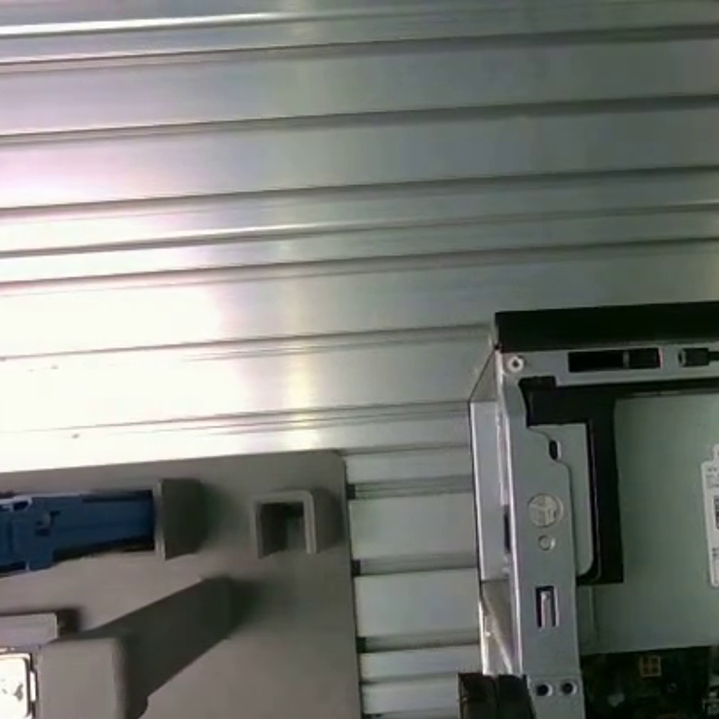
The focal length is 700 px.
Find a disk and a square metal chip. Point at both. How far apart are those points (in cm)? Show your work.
Disk: pixel (50, 535), depth ≈ 24.0 cm
Square metal chip: pixel (0, 689), depth ≈ 34.1 cm
Difference in the image plane ≈ 12.3 cm
Depth difference = 34.1 − 24.0 = 10.1 cm
Total distance = √(difference in the image plane² + depth difference²) = √(12.3² + 10.1²) = 15.9 cm
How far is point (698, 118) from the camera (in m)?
0.383
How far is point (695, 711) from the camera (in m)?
0.346
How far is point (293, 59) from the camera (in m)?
0.379
